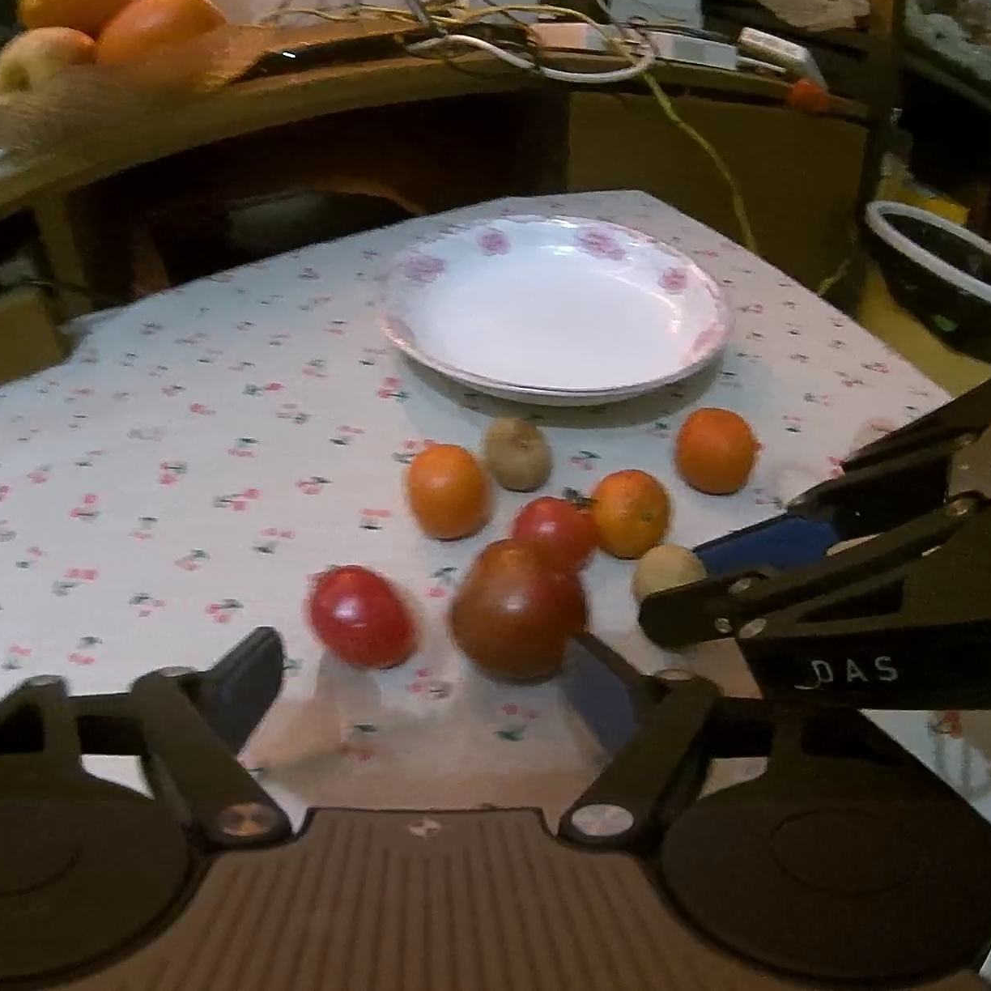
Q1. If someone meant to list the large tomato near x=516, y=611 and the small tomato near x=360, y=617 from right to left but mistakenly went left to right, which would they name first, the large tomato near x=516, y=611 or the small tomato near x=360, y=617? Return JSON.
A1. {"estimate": "the small tomato"}

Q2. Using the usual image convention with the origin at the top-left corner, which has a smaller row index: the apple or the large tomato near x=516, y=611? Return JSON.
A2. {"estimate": "the apple"}

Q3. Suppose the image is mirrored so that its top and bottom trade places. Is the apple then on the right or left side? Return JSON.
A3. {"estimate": "left"}

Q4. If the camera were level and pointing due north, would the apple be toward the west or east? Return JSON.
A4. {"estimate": "west"}

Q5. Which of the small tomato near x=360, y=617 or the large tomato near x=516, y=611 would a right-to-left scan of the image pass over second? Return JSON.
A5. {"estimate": "the small tomato"}

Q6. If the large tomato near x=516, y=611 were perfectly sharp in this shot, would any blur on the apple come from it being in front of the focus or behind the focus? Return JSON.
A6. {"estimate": "behind the focus"}

